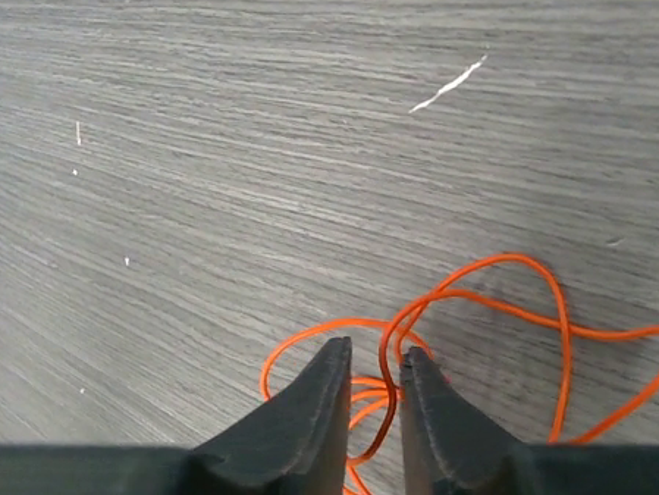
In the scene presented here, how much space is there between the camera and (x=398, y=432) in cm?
16.8

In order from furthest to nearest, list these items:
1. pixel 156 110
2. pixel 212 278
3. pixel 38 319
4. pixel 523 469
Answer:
pixel 38 319
pixel 156 110
pixel 212 278
pixel 523 469

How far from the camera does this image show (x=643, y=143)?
12.7 cm

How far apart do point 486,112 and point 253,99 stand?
0.288 feet

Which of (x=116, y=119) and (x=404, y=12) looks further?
(x=116, y=119)

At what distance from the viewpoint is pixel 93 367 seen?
26.9 cm

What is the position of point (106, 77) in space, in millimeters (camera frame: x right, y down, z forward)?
(-95, -72, 260)

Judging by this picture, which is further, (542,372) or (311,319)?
(311,319)

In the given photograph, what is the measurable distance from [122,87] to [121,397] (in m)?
0.132

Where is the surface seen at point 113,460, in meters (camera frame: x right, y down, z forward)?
(-0.013, 0.013, 0.035)

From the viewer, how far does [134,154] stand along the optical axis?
0.813ft

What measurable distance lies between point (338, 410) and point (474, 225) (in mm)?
72

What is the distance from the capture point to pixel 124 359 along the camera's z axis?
254mm

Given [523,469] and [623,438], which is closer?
[523,469]

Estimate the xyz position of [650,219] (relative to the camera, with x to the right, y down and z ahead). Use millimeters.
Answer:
(74, -7, 126)

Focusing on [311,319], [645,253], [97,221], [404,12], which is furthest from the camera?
[97,221]

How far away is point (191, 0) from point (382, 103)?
0.098 meters

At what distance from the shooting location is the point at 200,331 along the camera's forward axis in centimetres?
22.3

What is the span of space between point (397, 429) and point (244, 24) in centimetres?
14.6

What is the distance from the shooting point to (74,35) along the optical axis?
10.81 inches

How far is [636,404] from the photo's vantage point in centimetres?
12.6

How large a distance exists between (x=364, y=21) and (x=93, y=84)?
14.5 centimetres

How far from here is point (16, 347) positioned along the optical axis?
314 mm
